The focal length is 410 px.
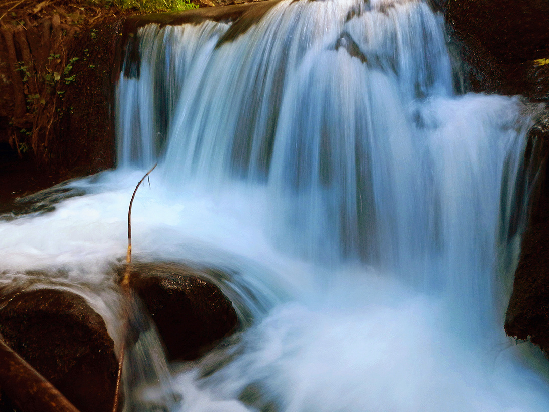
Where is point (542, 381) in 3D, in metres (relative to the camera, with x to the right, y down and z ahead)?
(1.55, 1.02, 2.33)

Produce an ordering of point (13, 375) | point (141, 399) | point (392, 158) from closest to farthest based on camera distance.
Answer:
point (13, 375)
point (141, 399)
point (392, 158)

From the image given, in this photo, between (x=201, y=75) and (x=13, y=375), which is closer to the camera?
(x=13, y=375)

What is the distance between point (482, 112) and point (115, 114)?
408cm

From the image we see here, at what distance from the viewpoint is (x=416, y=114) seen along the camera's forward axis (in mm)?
3499

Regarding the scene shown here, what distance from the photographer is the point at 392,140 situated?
3479mm

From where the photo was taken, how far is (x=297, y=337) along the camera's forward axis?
111 inches

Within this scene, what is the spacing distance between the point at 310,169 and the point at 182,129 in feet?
5.82

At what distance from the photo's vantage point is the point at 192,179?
4521mm

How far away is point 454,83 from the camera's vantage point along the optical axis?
3608 mm

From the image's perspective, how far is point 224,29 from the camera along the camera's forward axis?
4990 mm

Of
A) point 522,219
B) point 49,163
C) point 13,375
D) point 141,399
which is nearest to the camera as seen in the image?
point 13,375

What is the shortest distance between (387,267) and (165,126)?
10.5ft

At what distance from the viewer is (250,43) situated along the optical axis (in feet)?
15.2

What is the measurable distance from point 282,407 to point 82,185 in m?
3.50

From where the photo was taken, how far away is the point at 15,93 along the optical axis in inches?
207

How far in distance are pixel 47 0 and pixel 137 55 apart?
191 centimetres

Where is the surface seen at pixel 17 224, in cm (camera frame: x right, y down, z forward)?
(-220, 16, 347)

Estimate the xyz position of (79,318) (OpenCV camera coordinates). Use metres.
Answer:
(-0.95, 0.55, 1.96)

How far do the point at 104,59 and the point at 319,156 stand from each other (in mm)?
3213

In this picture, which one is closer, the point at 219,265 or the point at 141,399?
the point at 141,399

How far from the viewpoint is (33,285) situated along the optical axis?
7.11ft

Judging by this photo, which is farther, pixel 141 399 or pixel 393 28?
pixel 393 28
